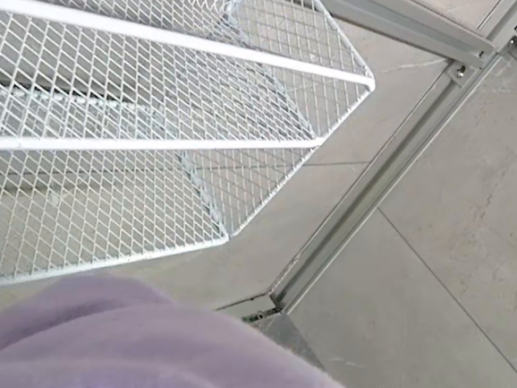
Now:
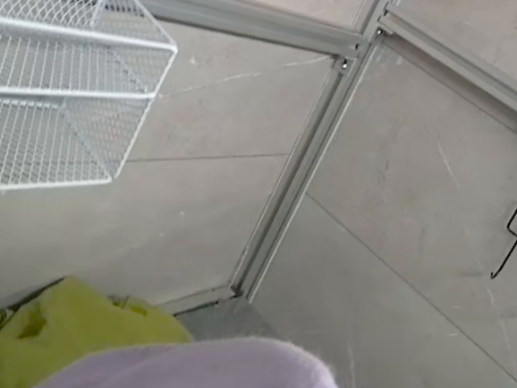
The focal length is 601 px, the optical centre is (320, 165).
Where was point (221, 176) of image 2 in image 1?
[297, 184]
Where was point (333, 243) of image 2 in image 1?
[402, 272]
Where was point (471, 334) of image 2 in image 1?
out of view
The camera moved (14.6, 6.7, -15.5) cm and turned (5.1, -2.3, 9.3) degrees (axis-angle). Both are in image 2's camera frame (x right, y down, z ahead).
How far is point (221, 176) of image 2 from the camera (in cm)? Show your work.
Same point in image 1: (297, 184)
Lens distortion: small
Corrected for the turn = (297, 184) rotated by (-5.1, 2.3, -9.3) degrees = (329, 239)
Disparity in x = 329 − 221 = 108 px
Pixels from centre = 329 − 320 = 9 px
Depth = (focal length × move right − pixels from centre × move ahead) / disparity = (601 × 14.6 − 9 × (-15.5)) / 108 = (8774.6 − (-139.5)) / 108 = 8914.1 / 108 = 82.5 cm
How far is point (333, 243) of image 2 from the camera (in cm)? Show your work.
Same point in image 1: (402, 272)
Lens distortion: small, but non-square pixels can throw off triangulation
Depth ≈ 93.4 cm
